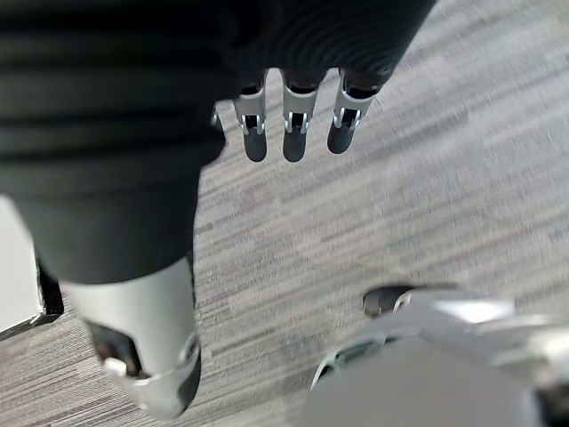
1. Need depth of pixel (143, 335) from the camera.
Around 6.7 centimeters.
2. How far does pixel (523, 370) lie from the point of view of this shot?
Around 12.0 centimeters.
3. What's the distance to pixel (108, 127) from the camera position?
Around 4.6 centimeters.
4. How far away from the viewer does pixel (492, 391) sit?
Around 11.5 centimeters.
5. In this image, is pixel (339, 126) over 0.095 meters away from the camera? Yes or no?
Yes.
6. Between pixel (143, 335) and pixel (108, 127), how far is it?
Around 5.0 centimeters.
